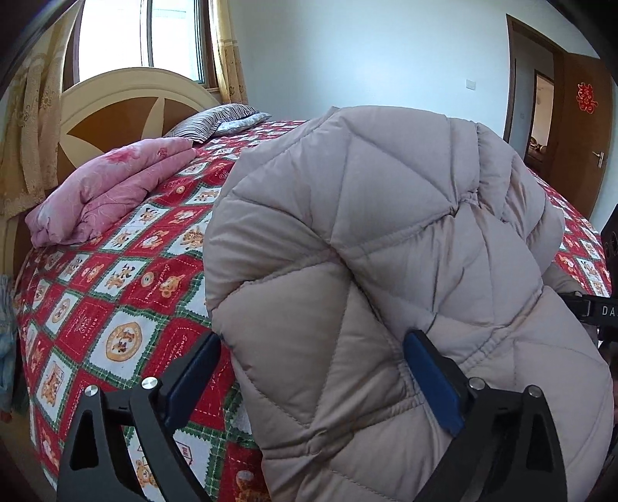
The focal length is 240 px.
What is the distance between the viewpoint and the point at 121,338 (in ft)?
0.60

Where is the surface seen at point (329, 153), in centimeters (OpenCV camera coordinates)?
(0.9, -5.9, 11.5)

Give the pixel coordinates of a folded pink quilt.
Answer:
(112,189)

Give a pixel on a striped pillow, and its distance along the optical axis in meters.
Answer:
(216, 119), 0.994 meters

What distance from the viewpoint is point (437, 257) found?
3.60 inches

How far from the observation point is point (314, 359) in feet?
0.29

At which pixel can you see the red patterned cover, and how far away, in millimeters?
(115,293), 235 millimeters

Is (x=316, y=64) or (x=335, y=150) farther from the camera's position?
(x=316, y=64)

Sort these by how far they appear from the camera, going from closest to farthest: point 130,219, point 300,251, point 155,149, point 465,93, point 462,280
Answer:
point 462,280 → point 300,251 → point 130,219 → point 155,149 → point 465,93

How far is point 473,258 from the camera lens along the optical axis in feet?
0.29

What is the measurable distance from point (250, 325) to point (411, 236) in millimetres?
80

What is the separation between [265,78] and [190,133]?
1.46 metres

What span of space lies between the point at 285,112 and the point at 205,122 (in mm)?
1292

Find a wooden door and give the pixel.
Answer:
(579, 142)

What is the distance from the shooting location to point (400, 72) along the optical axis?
4.789ft

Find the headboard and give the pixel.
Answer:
(128,108)

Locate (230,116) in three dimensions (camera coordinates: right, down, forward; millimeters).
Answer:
(-451, -833, 1072)

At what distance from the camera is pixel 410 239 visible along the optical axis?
0.10m

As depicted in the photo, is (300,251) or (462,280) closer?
(462,280)

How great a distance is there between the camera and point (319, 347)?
91 millimetres

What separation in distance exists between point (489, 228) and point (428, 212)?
1.49 inches

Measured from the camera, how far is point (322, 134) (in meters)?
0.12
